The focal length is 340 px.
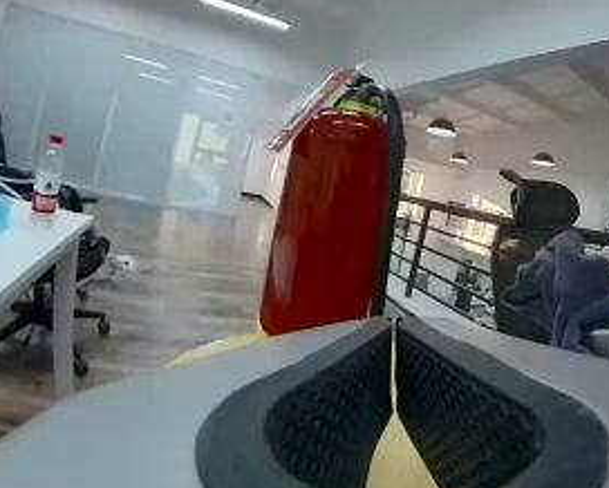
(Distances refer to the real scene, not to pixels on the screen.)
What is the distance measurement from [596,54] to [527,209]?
5.812 feet

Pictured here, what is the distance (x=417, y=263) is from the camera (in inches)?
118.35

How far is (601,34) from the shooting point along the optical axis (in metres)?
1.228

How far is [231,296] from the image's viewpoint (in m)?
2.727

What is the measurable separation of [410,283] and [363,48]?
11.324ft

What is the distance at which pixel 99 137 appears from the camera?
4728 mm

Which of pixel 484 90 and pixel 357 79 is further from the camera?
pixel 484 90

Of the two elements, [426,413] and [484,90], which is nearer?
[426,413]

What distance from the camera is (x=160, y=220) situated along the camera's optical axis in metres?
4.491

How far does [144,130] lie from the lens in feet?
16.149

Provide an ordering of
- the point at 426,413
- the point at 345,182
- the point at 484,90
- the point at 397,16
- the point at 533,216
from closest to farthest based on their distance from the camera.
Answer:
the point at 426,413
the point at 345,182
the point at 533,216
the point at 397,16
the point at 484,90

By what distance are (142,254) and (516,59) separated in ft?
11.581

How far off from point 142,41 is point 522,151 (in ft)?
21.776

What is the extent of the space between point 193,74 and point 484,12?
4.377m

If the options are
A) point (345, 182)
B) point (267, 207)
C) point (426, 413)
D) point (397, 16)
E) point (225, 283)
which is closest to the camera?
point (426, 413)

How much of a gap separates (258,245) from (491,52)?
3380 millimetres

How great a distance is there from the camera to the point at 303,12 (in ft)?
15.544

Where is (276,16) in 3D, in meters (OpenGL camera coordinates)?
(-0.513, 2.967, -3.926)

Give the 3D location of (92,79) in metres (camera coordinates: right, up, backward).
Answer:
(-3.273, 2.209, -4.487)

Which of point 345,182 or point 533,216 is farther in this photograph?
point 533,216

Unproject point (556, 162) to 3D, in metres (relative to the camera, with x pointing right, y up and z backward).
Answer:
(4.398, 1.264, -4.778)

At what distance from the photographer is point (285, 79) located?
5.361 metres

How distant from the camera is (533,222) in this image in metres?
0.759
